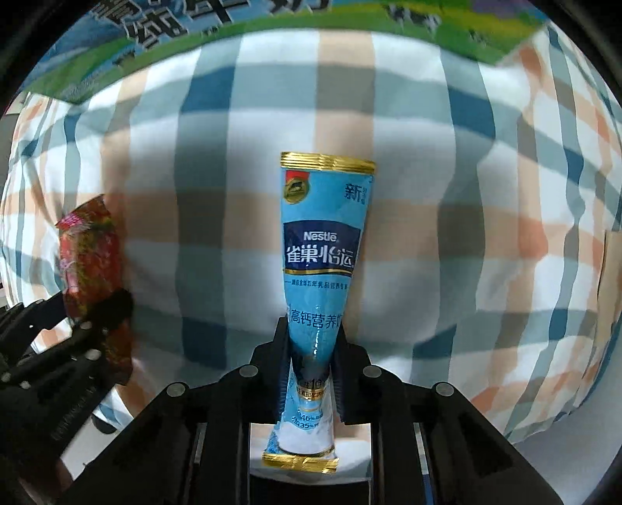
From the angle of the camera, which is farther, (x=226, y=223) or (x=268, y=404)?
(x=226, y=223)

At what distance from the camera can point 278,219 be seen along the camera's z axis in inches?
4.16

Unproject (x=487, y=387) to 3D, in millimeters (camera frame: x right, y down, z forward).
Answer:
(126, 88, 116)

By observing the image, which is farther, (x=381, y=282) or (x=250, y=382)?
(x=381, y=282)

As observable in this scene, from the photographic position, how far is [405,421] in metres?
0.052

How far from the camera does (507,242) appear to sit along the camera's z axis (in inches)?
3.67

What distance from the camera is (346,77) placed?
0.082 metres

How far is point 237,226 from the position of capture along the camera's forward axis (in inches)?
4.25

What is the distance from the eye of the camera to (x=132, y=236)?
0.114 m

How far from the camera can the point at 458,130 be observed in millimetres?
82

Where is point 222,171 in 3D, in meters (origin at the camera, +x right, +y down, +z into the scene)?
(-0.040, -0.043, 0.101)

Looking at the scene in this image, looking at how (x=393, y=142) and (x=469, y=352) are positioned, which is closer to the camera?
(x=393, y=142)

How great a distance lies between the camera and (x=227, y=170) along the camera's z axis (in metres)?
0.101

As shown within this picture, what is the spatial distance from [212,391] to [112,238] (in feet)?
0.381

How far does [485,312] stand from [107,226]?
0.743 feet

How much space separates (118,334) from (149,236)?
7.4 centimetres

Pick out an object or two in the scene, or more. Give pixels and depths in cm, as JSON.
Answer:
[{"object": "light blue Nestle milk-powder sachet", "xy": [322, 248], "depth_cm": 9.1}]

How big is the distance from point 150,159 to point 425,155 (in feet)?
0.453
